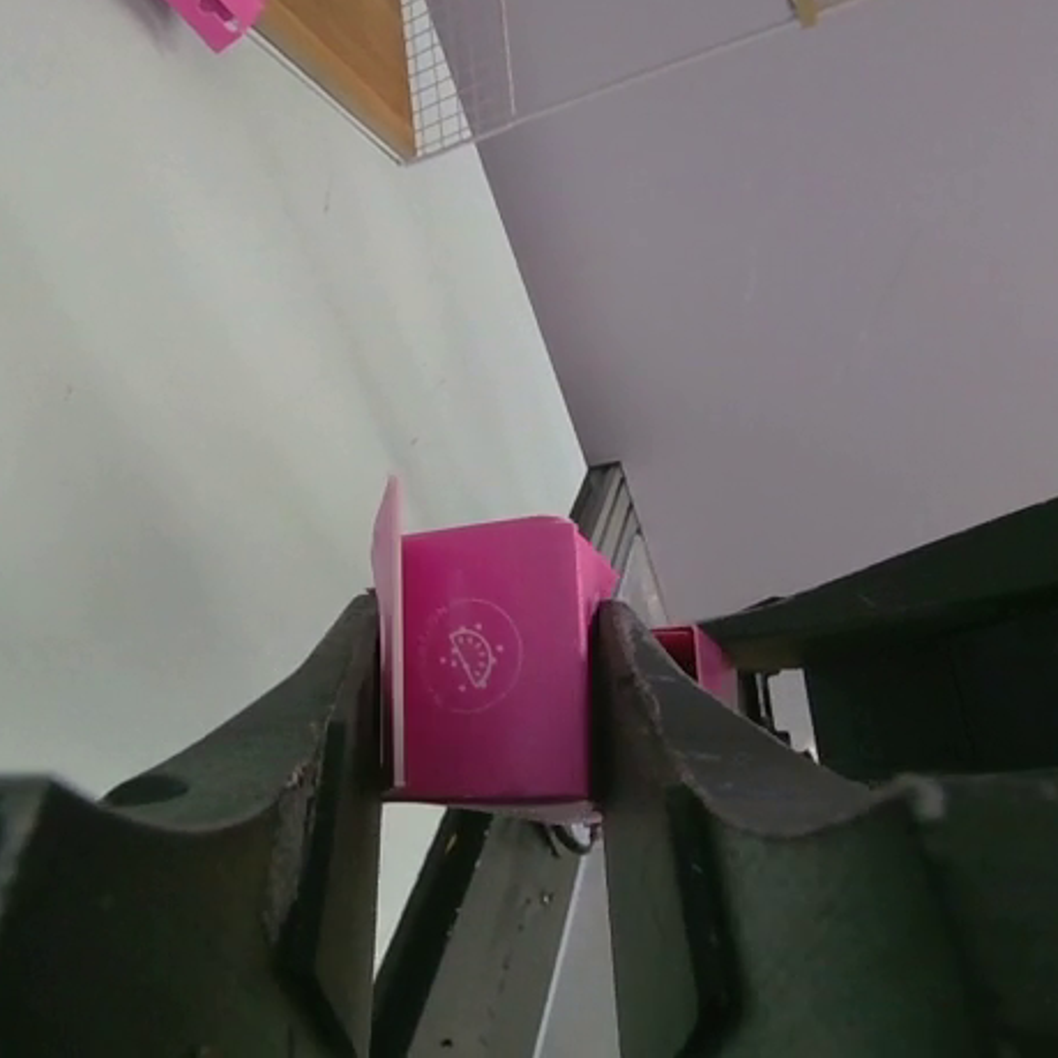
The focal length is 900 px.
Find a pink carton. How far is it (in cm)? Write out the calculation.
Position in the image: (487, 607)
Opposite edges: (463, 803), (499, 521)
Apparent size = sqrt((499 - 463)**2 + (803 - 521)**2) = 284 px
Physical size ~ 3.9 cm
Distance from the camera = focal length * physical size / apparent size = 900 * 3.9 / 284 = 12.4 cm
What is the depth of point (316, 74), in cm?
47.9
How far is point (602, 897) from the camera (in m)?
0.66
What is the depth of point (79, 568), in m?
0.30
